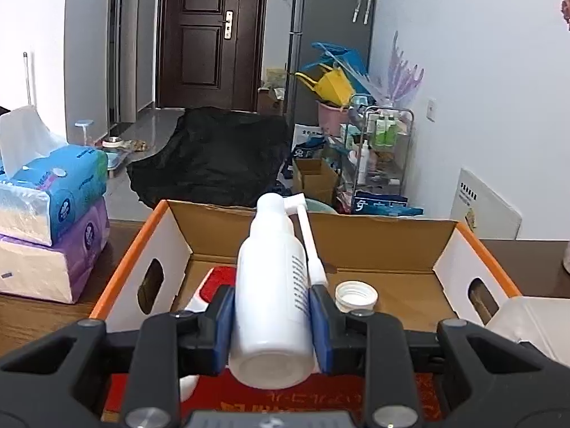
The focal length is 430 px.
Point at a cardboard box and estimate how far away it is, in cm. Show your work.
Position in the image: (314, 179)
Opposite edges: (292, 173), (335, 185)
Size in the image = sqrt((335 - 292)^2 + (185 - 173)^2) = 45 px
Real size: about 24.0 cm
Distance from the camera = focal length * real size / size in the image = 430 * 24.0 / 45 = 229.3 cm
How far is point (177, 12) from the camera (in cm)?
425.3
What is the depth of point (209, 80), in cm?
453.8
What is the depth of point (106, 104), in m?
3.24
